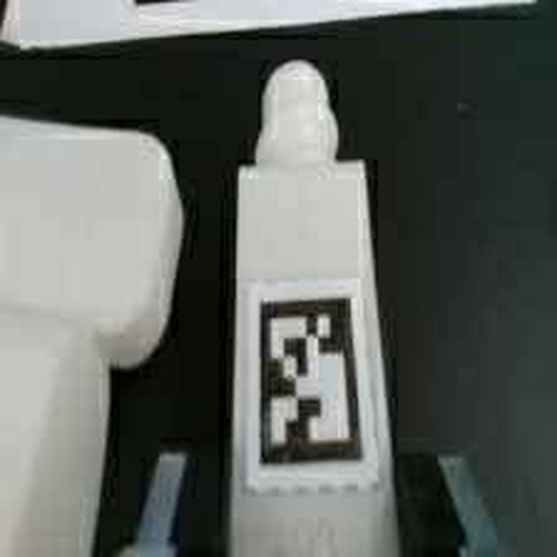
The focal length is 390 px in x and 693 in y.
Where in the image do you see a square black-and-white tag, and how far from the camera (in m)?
(309, 374), 0.072 m

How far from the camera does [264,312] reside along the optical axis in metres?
0.076

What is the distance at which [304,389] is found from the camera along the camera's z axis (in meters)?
0.071

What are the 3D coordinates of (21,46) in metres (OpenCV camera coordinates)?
(-0.101, -0.050, 0.152)

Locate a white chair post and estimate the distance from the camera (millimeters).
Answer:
(304,249), 80 millimeters

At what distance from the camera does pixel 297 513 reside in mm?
66

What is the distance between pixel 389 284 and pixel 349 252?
0.141 feet

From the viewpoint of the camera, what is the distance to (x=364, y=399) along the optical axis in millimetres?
71

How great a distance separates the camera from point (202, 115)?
0.140 meters

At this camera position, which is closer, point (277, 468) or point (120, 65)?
point (277, 468)

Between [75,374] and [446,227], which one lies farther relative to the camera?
[446,227]

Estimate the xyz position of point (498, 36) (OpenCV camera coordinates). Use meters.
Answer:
(0.082, -0.051, 0.149)

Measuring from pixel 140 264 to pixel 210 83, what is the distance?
6.2 cm

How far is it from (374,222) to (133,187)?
0.072 meters

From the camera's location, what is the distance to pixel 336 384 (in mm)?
72

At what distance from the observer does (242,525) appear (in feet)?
0.219

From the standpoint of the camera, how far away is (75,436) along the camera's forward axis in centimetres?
8.6

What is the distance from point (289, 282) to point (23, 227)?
0.235ft
